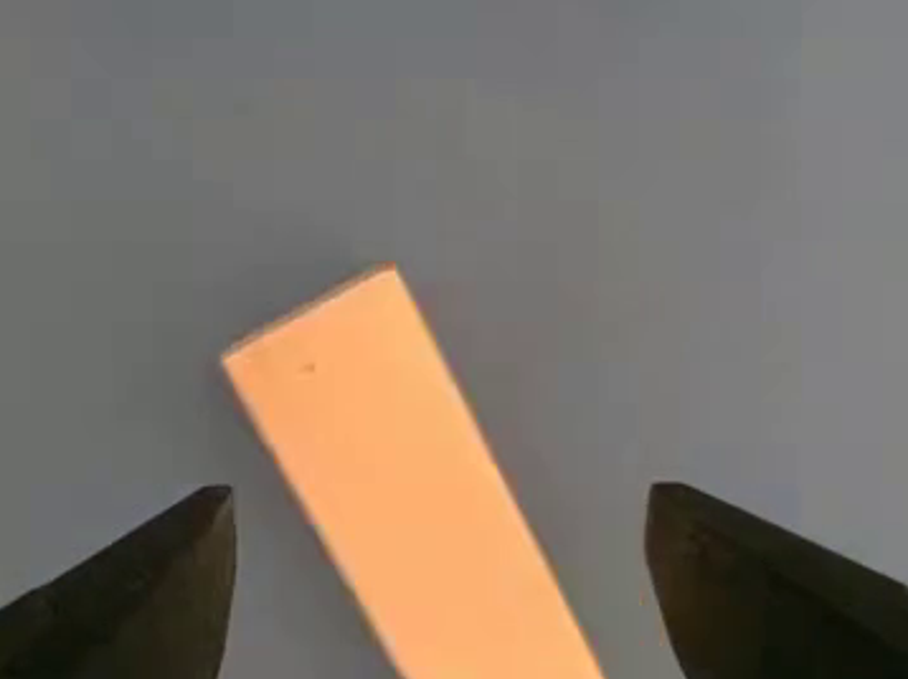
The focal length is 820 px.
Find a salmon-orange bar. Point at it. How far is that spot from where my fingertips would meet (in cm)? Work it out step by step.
Where the fingertips would meet: at (437, 518), depth ~ 10.9 cm
Salmon-orange bar: at (341, 376), depth ~ 13.1 cm
Forward = object depth - fingertip depth = 13.1 - 10.9 = 2.2 cm
Right of the fingertips ~ -1.3 cm
Down from the fingertips ~ -1.9 cm
Straight-line distance = sqrt(forward**2 + right**2 + down**2) = sqrt(2.2**2 + (-1.3)**2 + (-1.9)**2) = 3.2 cm
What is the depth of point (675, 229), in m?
0.15
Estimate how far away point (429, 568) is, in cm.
13.7
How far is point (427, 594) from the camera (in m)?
0.14
